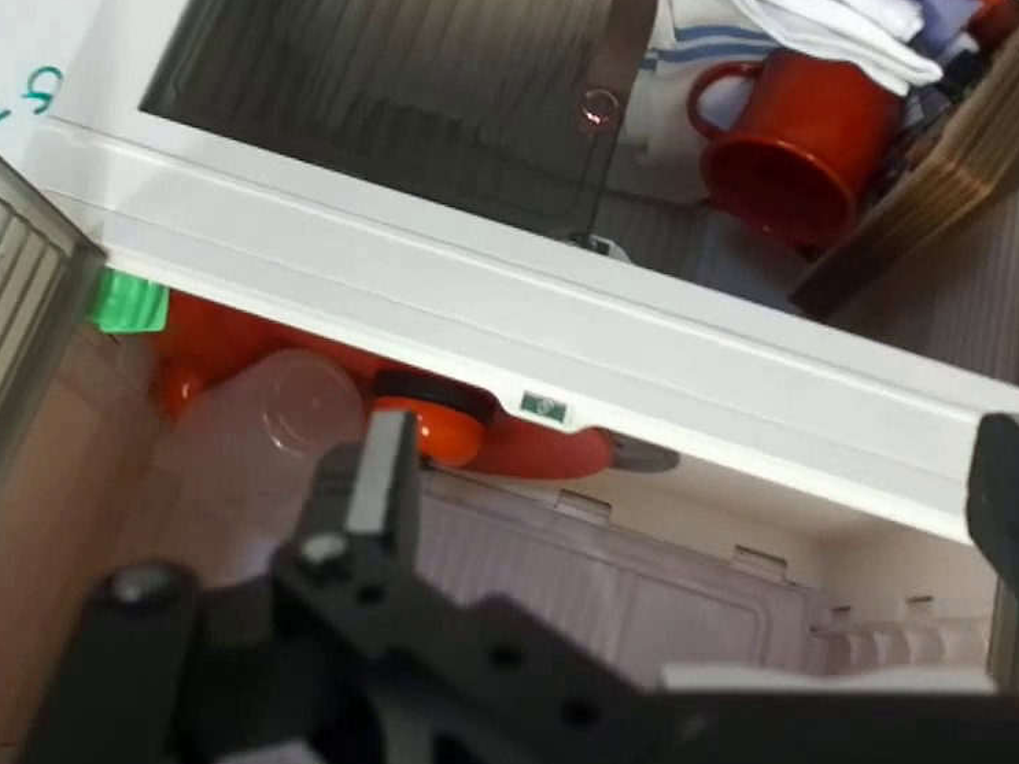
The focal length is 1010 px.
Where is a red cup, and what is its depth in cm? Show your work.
Position in the image: (789, 165)
Endpoints: (744, 221), (814, 59)
Size in the image = √((814 − 744)² + (221 − 59)²) = 176 px
Real size ≈ 10.4 cm
Distance = focal length × real size ÷ size in the image = 1010 × 10.4 ÷ 176 = 59.7 cm
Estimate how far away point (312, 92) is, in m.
0.439
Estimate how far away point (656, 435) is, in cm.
39.5
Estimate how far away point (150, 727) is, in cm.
8.8
